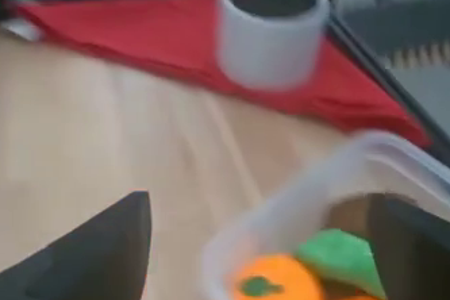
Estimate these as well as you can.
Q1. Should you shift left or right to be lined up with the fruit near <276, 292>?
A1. Right, judging by the image.

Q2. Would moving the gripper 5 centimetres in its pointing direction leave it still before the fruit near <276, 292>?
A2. Yes

